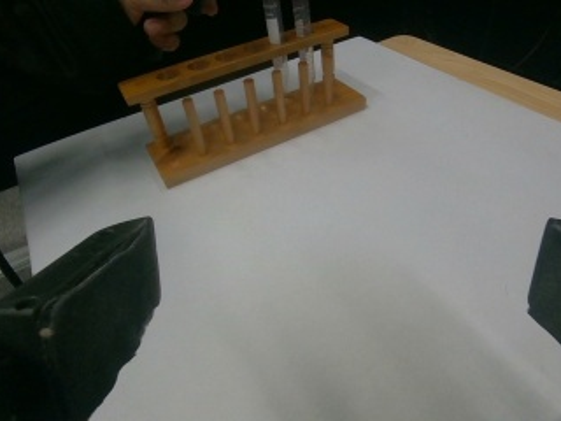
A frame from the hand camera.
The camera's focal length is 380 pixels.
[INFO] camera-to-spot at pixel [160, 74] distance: 36.4 centimeters
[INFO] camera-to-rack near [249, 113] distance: 38.5 centimeters
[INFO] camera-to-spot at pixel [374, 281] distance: 27.1 centimeters
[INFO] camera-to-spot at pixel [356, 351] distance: 23.6 centimeters
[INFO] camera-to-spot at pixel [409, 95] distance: 44.8 centimeters
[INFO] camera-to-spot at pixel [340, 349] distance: 23.8 centimeters
